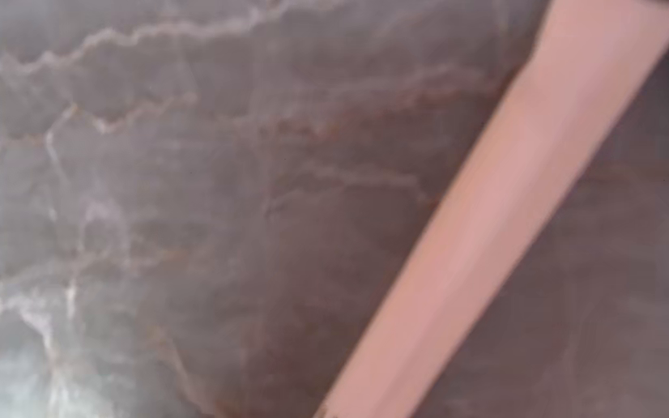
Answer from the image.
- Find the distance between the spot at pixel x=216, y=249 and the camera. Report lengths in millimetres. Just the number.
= 83
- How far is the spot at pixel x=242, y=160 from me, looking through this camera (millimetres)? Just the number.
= 83
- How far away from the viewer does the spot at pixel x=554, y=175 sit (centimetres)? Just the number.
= 8.7
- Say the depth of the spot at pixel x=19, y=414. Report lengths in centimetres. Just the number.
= 8.0
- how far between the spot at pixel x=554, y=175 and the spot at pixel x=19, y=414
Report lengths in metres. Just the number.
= 0.090
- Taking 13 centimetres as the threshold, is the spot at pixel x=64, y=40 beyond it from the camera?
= No
